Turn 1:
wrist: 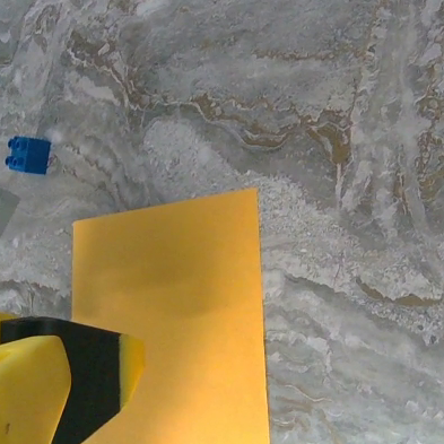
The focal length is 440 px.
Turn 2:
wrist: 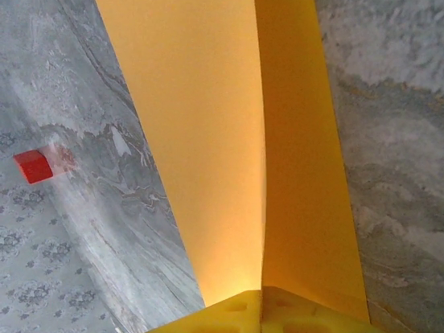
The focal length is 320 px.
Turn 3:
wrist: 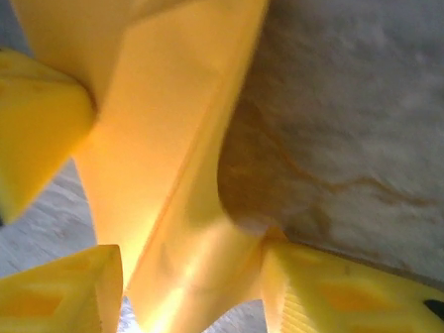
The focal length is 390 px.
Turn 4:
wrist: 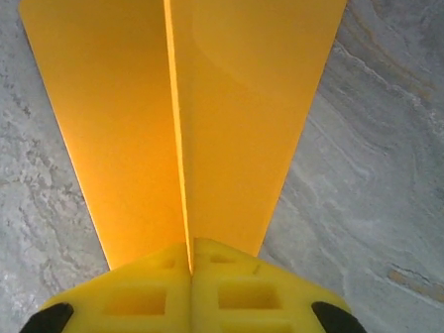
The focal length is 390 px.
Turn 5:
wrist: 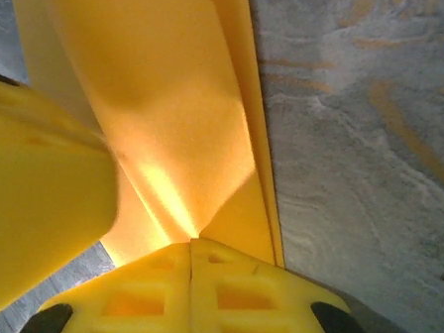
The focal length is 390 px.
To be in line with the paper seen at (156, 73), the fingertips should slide 0.8 cm left.
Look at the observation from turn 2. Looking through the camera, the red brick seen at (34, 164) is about 41.4 cm away.
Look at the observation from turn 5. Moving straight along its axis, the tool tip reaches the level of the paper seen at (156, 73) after 0.9 cm.
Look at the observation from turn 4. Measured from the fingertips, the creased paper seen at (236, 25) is 6.8 cm away.
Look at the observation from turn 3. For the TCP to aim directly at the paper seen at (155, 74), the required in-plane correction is 0.9 cm left and 3.9 cm up.
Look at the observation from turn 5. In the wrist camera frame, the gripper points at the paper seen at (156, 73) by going up.
